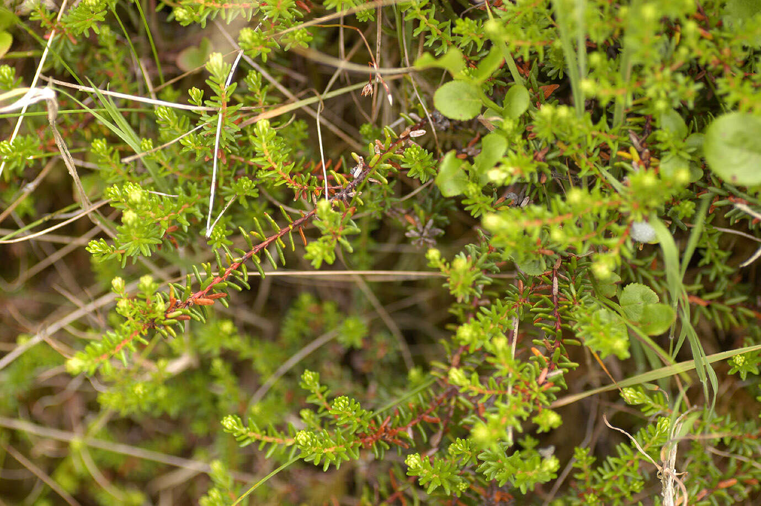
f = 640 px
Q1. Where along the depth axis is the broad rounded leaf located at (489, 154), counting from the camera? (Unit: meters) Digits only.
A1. 0.177

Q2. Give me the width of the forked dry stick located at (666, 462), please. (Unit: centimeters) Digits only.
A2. 0.7

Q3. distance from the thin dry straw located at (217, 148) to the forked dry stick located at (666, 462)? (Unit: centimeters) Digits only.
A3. 16.8

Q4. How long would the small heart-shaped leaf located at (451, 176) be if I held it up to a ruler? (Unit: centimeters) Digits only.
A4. 1.4

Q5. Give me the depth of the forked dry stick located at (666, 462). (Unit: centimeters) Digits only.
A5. 19.3

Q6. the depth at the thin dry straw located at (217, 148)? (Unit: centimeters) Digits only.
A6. 19.9

